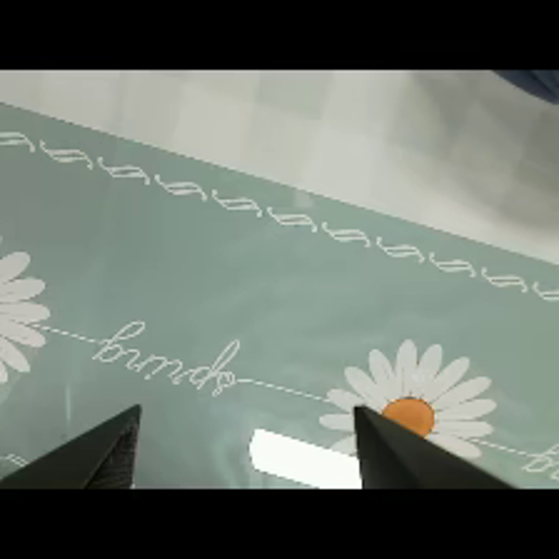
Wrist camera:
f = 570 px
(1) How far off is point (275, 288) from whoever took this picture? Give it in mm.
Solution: around 376 mm
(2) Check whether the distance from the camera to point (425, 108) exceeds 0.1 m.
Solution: yep
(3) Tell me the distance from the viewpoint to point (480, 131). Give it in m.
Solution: around 0.338 m
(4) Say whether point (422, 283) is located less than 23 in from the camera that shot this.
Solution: yep
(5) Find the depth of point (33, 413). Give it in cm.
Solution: around 41.6 cm
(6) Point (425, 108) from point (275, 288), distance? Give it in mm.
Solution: around 140 mm
